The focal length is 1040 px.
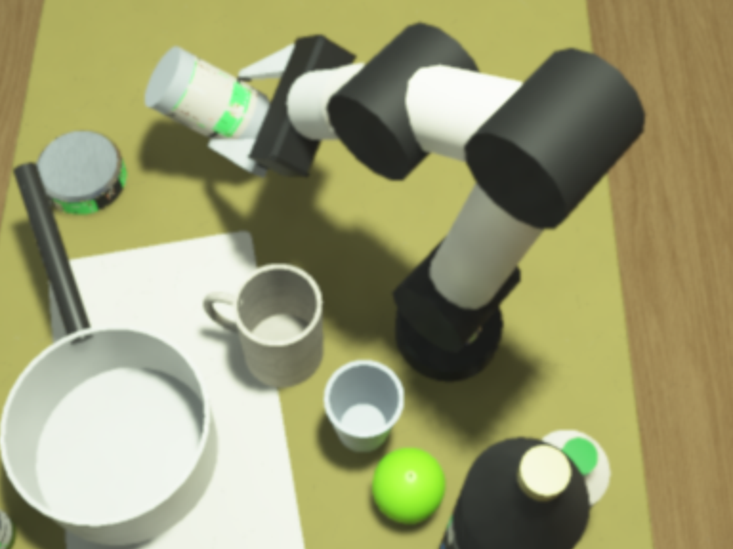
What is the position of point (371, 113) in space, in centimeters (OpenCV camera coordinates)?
(0.3, -10.8, 69.5)

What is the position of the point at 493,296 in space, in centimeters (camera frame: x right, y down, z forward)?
(10.9, 1.9, 89.7)

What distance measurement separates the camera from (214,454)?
0.94 metres

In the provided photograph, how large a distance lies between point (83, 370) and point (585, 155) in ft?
1.81

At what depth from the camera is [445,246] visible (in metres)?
0.83

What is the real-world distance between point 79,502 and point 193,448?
4.24 inches

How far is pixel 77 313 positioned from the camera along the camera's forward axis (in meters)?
0.92

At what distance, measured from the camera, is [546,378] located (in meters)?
1.00

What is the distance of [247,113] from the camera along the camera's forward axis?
0.98 meters

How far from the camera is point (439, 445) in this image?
38.31 inches

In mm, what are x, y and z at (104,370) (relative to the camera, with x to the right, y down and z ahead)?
(-245, 89, 990)

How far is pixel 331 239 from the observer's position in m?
1.06

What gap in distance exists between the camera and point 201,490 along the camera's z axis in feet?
3.06

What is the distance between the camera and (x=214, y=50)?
3.807ft
